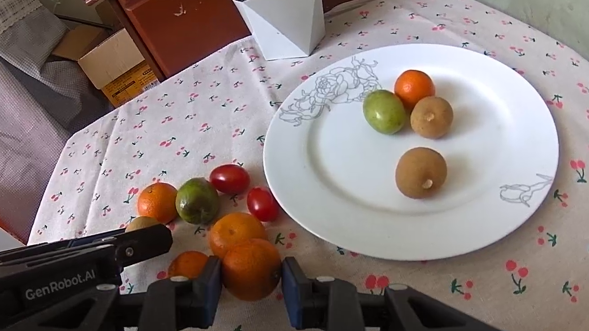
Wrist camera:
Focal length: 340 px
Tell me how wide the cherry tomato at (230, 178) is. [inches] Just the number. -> 1.1
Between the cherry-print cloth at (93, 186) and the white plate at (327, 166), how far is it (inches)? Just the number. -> 9.4
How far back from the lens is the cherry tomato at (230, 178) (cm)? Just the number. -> 22.8
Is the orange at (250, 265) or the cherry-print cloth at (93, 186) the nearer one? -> orange
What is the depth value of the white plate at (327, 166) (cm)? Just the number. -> 21.3
